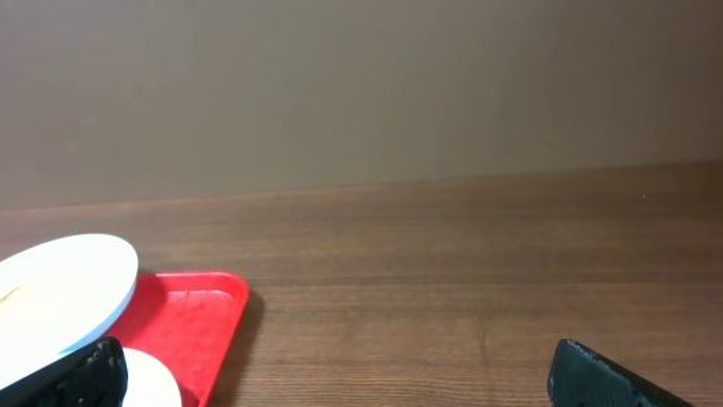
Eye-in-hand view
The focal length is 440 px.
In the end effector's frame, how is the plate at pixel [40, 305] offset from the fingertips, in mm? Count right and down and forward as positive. -292, 202, 270
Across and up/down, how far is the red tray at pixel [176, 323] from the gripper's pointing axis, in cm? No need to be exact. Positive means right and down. -14, 19
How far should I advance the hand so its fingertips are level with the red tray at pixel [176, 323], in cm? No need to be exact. 24
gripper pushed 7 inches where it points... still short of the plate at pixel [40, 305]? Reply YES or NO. YES
